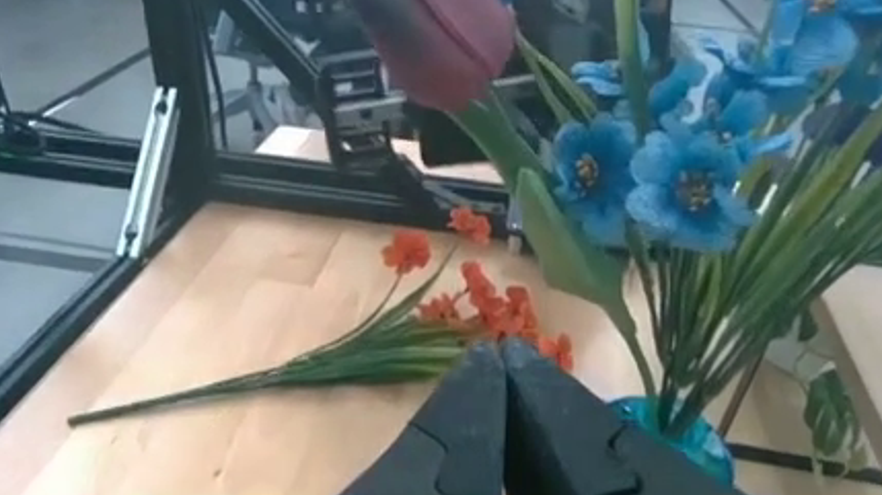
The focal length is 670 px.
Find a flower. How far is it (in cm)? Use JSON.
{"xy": [689, 212], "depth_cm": 17.2}
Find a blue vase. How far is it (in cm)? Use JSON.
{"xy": [708, 438], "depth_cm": 30.2}
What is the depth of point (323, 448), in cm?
39.6
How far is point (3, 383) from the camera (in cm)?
42.5
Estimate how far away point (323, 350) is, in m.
0.45
